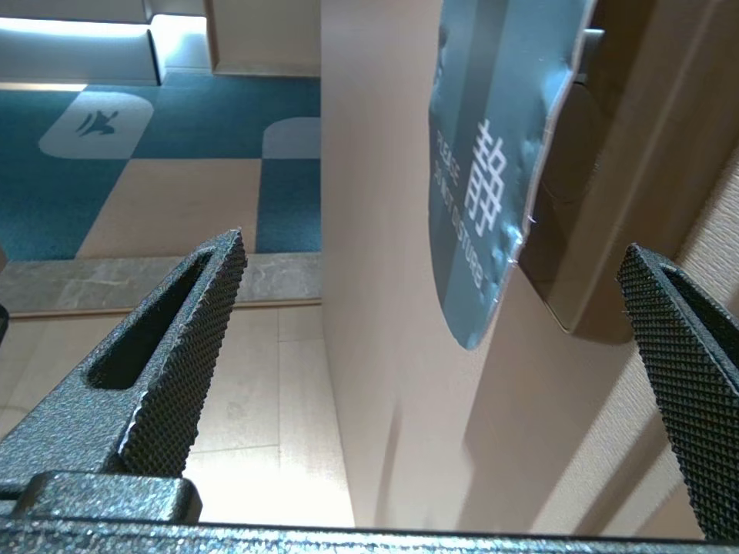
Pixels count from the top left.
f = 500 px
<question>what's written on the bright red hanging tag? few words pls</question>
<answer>Tag's blue-grey, not red; "Please do not disturb".</answer>
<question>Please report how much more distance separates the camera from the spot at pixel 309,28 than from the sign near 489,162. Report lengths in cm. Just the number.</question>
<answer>274.6</answer>
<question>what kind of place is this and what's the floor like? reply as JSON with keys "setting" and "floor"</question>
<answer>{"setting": "open doorway, looks like a hotel room opening onto a corridor", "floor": "light wood-look planks, a grey stone-look threshold, then blue and beige patterned carpet"}</answer>
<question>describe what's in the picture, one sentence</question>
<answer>A dark two-finger gripper is open in front of a beige door with a blue-grey "Please do not disturb" tag hanging by its handle, with a carpeted corridor beyond.</answer>
